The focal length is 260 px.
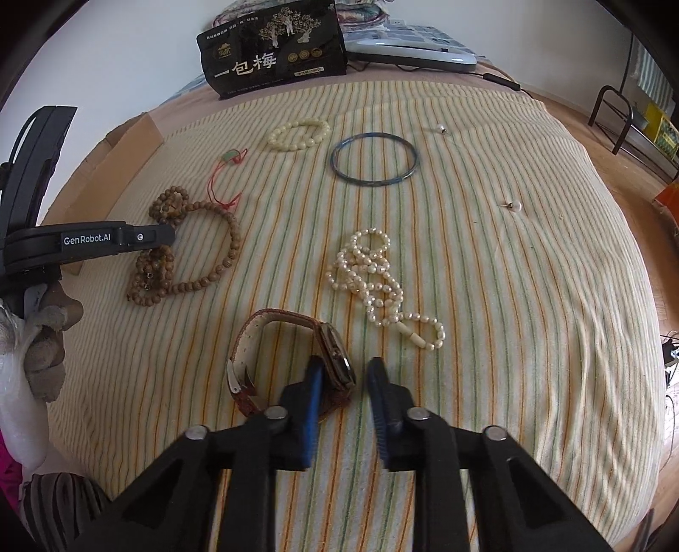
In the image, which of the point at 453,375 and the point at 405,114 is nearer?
the point at 453,375

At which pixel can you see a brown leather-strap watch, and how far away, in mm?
(296, 352), 129 mm

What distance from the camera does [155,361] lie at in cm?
13.7

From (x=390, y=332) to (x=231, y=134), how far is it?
27.8 centimetres

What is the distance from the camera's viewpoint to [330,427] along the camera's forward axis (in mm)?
112

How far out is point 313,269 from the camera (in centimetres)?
14.9

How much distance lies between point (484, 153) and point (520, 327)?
15.7 centimetres

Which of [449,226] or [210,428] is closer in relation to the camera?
[210,428]

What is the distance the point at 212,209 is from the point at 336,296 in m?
0.130

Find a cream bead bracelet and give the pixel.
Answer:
(299, 133)

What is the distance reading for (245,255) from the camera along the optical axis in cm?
16.0

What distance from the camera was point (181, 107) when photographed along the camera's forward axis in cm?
37.3

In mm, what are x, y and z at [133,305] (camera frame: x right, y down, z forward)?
(-165, 8, 158)

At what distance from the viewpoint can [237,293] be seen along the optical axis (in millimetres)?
149

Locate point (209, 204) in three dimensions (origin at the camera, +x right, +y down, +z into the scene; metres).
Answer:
(-0.108, -0.075, 0.186)

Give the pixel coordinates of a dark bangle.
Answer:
(374, 159)

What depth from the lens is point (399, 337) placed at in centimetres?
12.7

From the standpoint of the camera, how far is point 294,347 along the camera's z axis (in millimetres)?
131

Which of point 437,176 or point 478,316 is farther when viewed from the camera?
point 437,176

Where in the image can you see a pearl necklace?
(377,284)

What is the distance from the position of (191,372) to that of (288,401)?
0.086 meters
